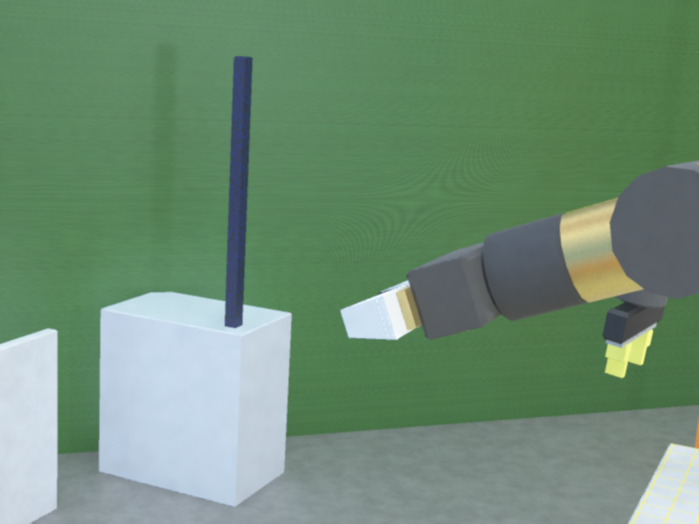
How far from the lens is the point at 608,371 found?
140.9 centimetres

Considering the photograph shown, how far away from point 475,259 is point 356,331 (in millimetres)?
87

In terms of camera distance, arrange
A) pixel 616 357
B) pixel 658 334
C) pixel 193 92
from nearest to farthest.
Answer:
1. pixel 616 357
2. pixel 193 92
3. pixel 658 334

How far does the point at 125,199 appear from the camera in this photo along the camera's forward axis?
3346mm

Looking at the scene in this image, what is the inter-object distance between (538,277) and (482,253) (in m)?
0.038

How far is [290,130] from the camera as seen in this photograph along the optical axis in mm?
3478

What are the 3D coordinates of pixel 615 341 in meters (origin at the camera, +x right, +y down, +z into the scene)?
(0.325, 0.098, 1.364)

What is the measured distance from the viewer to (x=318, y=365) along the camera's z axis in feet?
12.084

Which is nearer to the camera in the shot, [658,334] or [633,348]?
[633,348]

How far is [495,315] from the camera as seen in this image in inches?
26.01

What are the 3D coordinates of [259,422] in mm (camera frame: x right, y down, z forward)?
(-259, 459, 3200)

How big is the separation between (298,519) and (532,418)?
1.227 metres

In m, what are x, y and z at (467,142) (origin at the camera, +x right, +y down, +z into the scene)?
(0.392, -0.395, 3.697)

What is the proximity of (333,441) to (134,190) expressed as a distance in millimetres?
1051

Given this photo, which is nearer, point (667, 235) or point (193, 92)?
point (667, 235)

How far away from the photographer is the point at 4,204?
127.15 inches

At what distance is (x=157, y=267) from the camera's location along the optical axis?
3.425m

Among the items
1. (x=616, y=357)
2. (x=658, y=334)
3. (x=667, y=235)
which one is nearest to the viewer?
(x=667, y=235)

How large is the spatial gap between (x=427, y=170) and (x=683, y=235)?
3.096 m

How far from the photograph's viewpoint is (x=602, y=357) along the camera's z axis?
406.9 cm

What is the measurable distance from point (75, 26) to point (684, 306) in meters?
2.392

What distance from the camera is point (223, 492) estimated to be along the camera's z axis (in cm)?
314.6
